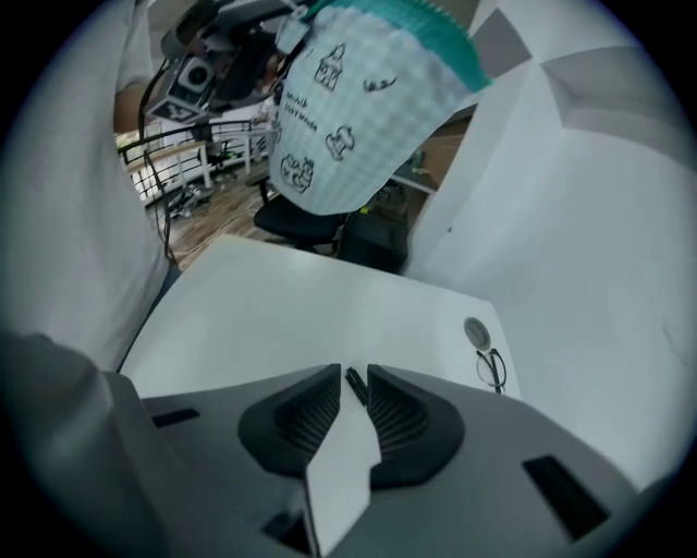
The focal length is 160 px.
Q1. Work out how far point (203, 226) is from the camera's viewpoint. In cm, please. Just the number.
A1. 126.3

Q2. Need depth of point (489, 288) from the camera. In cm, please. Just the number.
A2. 50.7

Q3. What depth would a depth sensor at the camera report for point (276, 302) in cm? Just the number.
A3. 20.5

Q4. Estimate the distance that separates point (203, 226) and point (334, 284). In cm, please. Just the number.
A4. 186.9

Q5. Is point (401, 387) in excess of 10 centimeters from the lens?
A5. Nope

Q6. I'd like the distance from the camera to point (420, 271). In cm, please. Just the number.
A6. 76.4

